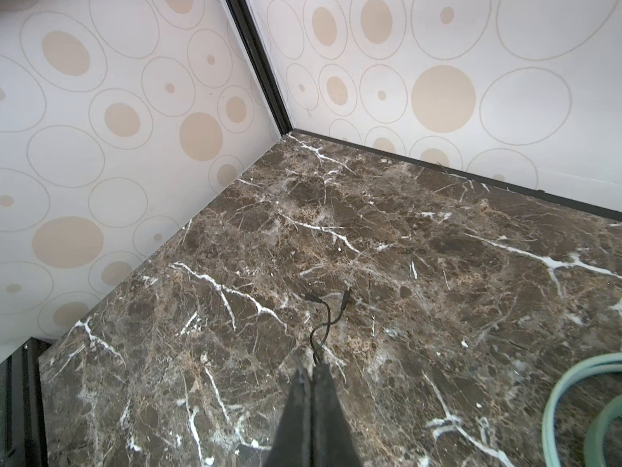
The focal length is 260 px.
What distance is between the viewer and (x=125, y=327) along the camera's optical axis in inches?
18.69

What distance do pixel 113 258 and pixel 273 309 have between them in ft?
1.412

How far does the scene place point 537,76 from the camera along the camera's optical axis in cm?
32.4

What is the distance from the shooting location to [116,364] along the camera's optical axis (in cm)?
43.3

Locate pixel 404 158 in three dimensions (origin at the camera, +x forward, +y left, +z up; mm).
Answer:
(526, -188, 142)

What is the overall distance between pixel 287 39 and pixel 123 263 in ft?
1.951

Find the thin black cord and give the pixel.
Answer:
[328, 316]

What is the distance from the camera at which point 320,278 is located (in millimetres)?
409

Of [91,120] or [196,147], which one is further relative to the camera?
[196,147]

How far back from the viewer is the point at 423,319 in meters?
0.328

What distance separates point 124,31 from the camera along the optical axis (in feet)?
1.533

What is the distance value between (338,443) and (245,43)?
0.731 metres

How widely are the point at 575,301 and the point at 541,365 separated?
0.276 feet

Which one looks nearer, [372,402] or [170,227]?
[372,402]

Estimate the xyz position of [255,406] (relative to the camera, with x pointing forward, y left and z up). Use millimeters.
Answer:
(329, 69, -202)

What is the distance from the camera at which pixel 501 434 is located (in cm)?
24.8

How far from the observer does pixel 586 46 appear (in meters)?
0.280

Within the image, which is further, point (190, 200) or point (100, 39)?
point (190, 200)
